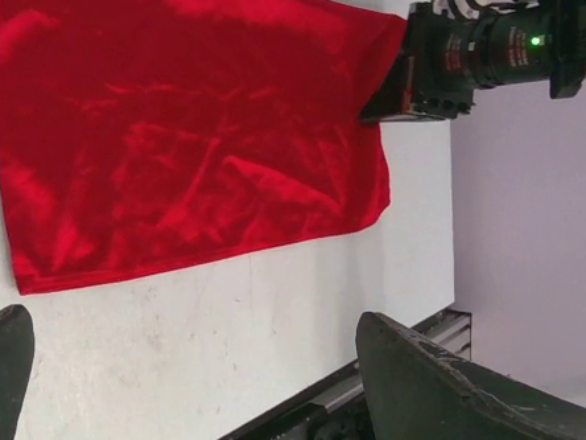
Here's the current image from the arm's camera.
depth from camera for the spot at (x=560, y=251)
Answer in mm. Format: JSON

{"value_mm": 814}

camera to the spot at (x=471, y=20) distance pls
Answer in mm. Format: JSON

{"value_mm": 522}

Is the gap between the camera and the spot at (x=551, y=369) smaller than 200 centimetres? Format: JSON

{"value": true}

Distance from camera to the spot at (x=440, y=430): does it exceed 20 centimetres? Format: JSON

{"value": false}

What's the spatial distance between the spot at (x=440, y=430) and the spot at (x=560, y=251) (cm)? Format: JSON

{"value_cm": 78.2}

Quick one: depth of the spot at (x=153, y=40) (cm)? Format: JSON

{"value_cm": 41.2}

